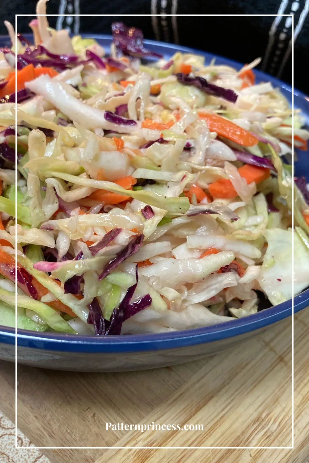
[request] How long is the shredded carrot @ (244, 173), measured along its longest visible side? Answer in m. Format: JSON
[reply] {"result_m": 0.038}
[request] Set the gripper width for the shredded red cabbage @ (127, 309): how wide is it? Answer in m. Format: JSON
[reply] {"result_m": 0.009}
[request] Between the shredded red cabbage @ (127, 309) and the shredded carrot @ (244, 173), what's closest to the camera? Format: JSON
[reply] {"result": "shredded red cabbage"}
